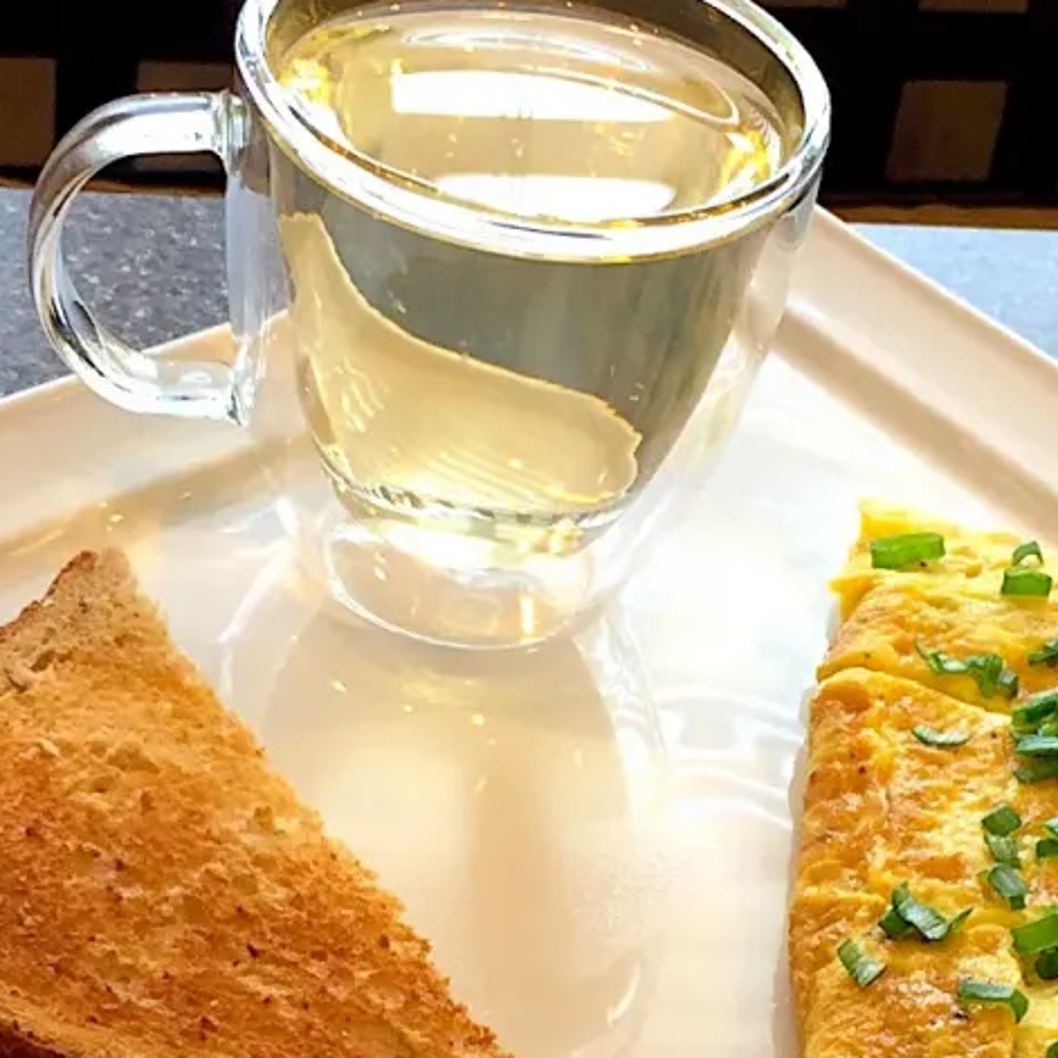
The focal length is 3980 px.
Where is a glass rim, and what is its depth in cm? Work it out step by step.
Location: (499, 221)
Edge pixels: (234, 50), (827, 142)
Size in pixels = √((827 - 234)² + (142 - 50)²) = 600 px
Actual size ≈ 8.8 cm
Distance from the camera = focal length · actual size / size in pixels = 3980 · 8.8 / 600 = 58.4 cm
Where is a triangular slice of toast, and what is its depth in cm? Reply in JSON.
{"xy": [203, 978], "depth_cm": 54.7}
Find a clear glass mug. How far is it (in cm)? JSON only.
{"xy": [479, 248], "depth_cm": 57.5}
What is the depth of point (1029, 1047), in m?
0.54
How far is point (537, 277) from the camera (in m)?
0.58
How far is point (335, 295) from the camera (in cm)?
59.7
